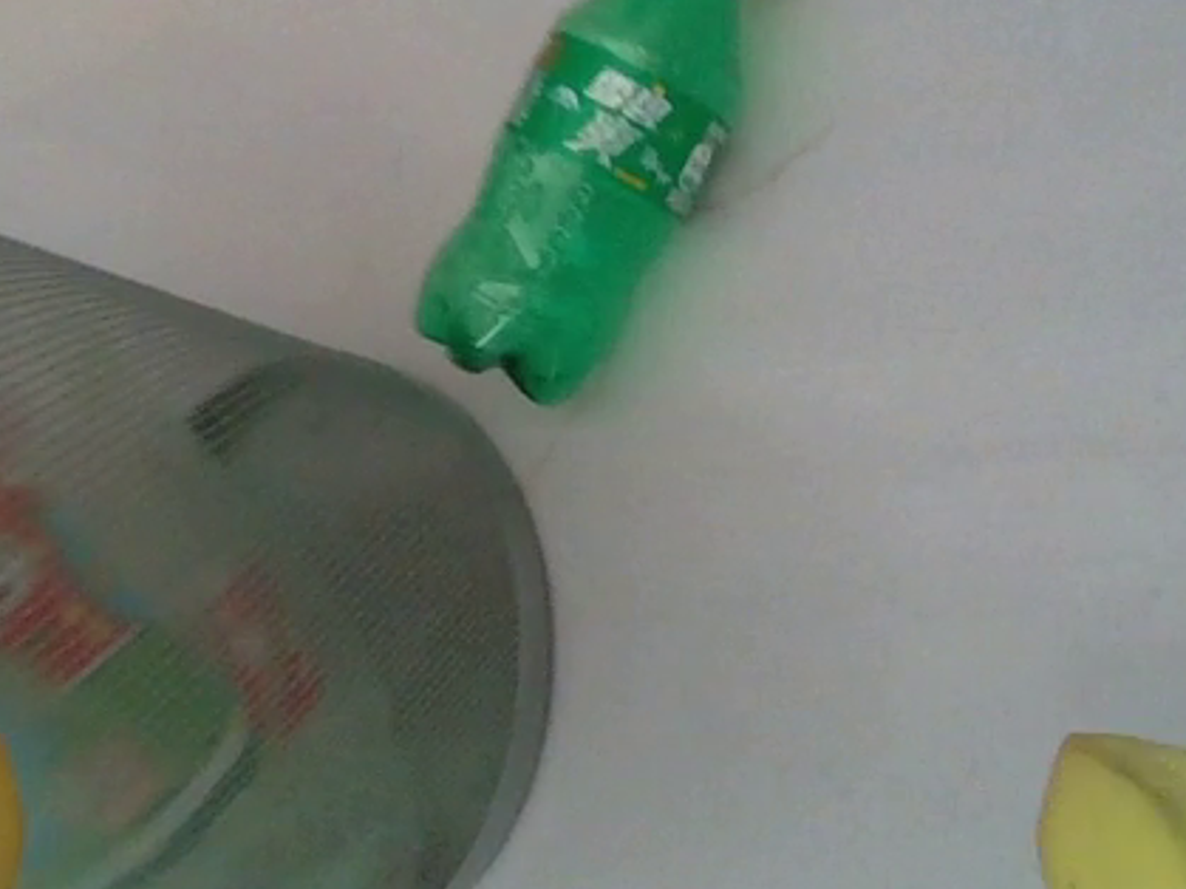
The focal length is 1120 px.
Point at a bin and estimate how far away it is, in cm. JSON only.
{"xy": [182, 564], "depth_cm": 25.5}
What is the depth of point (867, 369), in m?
0.310
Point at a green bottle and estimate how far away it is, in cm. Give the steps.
Pixel: (593, 182)
Edge pixels: (528, 79), (714, 174)
Span in the image = sqrt((714 - 528)^2 + (174 - 79)^2) = 209 px
Actual span: about 6.1 cm
Distance = focal length * actual span / span in the image = 1120 * 6.1 / 209 = 32.7 cm
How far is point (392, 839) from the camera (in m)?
0.309
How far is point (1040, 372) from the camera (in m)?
0.284
